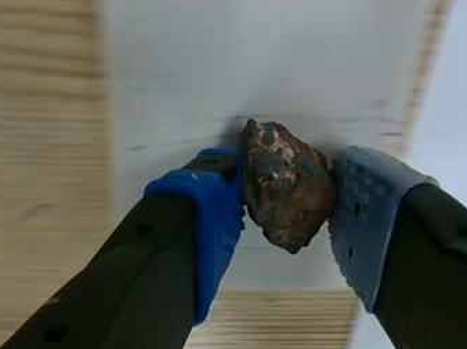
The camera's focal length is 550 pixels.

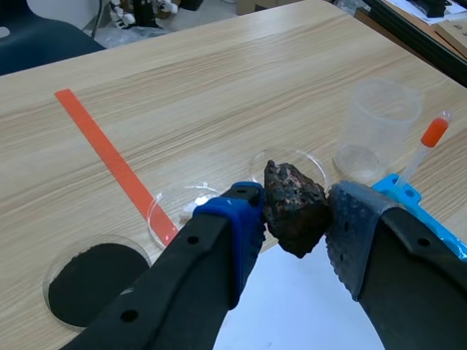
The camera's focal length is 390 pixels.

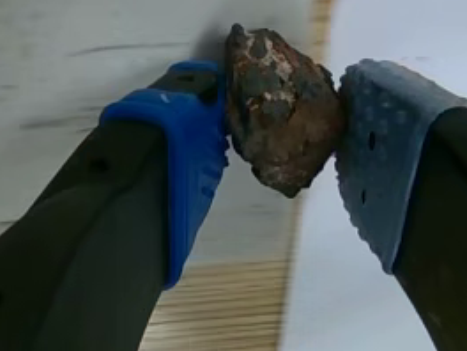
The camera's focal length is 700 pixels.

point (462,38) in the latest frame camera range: 128 mm
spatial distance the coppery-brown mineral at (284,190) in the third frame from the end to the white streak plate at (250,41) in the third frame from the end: 39 mm
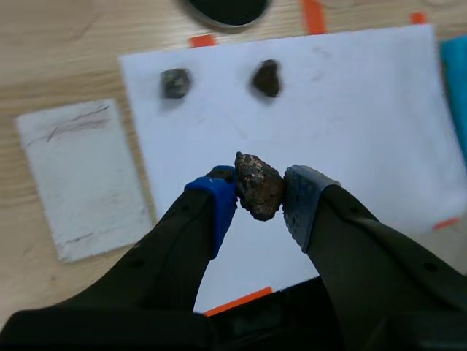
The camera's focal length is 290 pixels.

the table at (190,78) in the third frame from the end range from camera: 550 mm
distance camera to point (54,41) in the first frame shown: 112 mm
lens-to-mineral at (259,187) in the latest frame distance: 126 mm
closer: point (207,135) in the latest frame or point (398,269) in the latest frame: point (398,269) in the latest frame
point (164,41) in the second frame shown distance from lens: 606 mm
